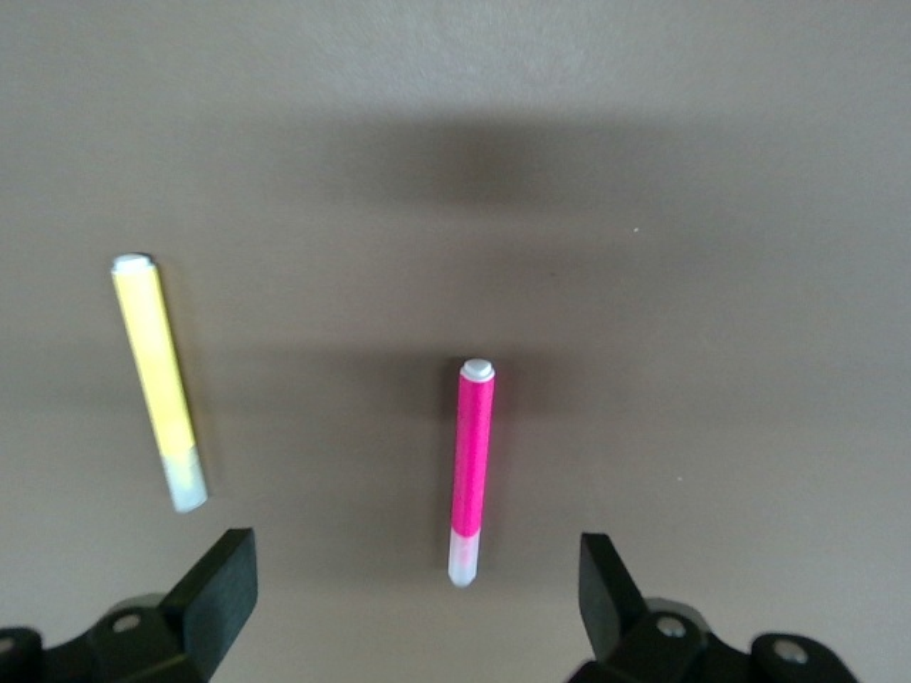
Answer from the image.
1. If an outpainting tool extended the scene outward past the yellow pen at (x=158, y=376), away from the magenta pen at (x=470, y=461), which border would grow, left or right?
left
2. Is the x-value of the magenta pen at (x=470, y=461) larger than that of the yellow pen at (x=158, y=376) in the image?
yes
